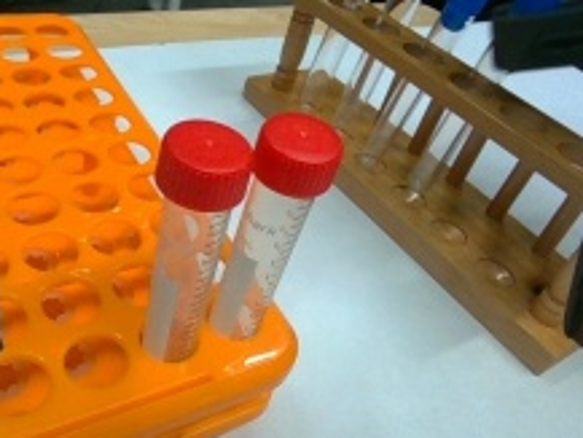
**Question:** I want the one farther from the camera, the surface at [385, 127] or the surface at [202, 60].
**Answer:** the surface at [202, 60]

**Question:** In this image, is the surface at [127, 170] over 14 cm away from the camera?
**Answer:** yes

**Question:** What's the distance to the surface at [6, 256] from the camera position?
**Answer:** approx. 18 cm

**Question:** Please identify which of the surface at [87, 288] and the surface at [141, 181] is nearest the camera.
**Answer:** the surface at [87, 288]

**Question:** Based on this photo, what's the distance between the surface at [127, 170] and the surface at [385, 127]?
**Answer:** approx. 16 cm

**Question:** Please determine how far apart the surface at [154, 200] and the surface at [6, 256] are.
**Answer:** approx. 6 cm

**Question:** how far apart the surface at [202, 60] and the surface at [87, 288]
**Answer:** approx. 27 cm

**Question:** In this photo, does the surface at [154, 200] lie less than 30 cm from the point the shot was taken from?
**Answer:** yes

